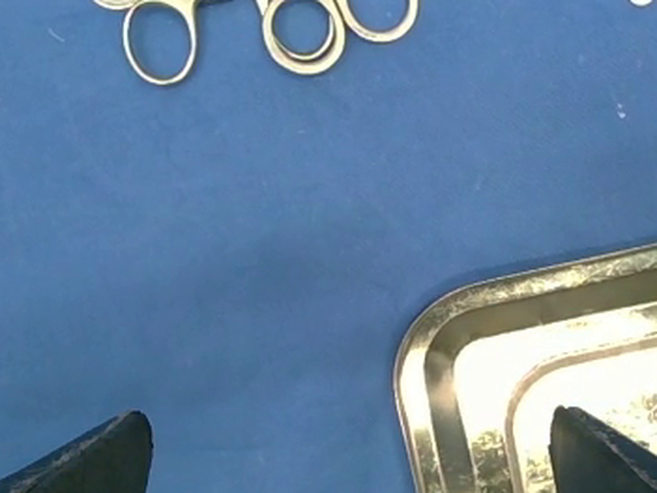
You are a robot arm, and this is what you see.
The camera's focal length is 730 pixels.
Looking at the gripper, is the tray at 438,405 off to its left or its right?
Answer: right
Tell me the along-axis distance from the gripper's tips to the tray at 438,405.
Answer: about 66 millimeters
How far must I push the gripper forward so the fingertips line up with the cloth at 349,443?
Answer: about 57 millimeters
